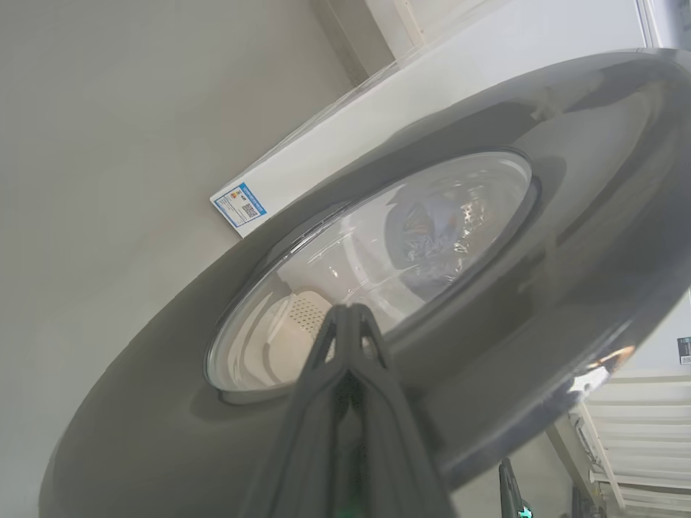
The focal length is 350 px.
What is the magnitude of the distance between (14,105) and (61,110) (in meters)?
0.059

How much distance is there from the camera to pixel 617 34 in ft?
0.954

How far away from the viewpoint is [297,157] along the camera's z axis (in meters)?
0.540

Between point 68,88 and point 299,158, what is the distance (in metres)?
0.401

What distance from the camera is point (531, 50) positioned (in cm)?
33.2

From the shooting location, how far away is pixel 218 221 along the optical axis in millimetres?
704

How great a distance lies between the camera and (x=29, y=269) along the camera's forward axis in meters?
0.487

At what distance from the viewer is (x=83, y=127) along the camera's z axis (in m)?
0.564

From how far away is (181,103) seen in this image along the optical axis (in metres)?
0.696

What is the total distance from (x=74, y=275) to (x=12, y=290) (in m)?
0.073

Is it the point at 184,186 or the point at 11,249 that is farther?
the point at 184,186

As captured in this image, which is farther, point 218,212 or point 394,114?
point 218,212

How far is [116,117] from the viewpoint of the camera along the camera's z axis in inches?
23.75

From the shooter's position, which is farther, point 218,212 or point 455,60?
point 218,212

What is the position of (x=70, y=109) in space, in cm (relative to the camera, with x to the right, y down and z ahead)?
(-44.3, -24.1, 55.7)

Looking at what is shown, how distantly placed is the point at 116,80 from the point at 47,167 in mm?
206

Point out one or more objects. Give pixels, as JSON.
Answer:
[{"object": "white slatted rack", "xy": [690, 432]}]

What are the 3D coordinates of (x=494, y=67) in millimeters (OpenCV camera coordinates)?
(158, -204, 357)
